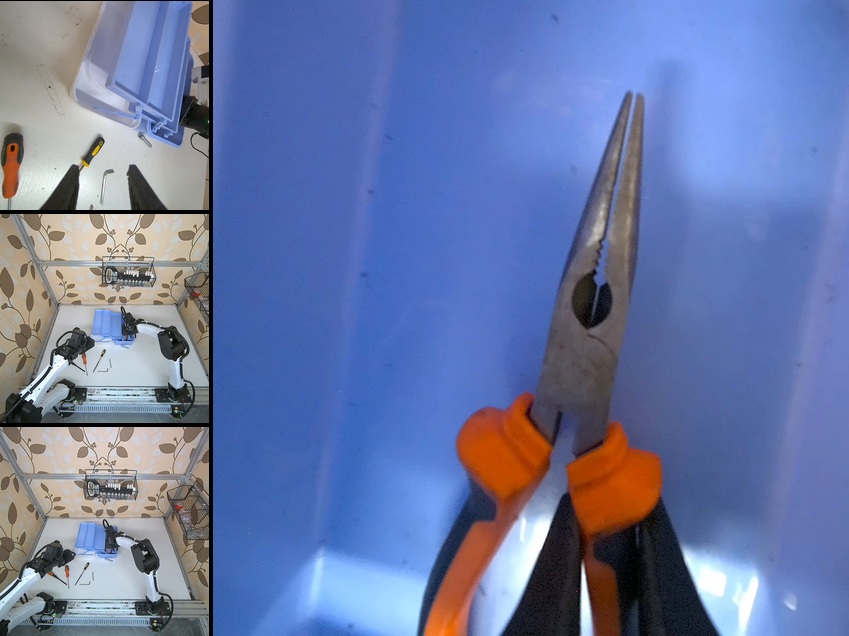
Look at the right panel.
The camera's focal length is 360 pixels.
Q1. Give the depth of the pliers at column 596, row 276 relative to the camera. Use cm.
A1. 8.1

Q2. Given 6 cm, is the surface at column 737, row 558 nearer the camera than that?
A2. nope

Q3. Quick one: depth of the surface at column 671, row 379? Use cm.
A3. 9.5

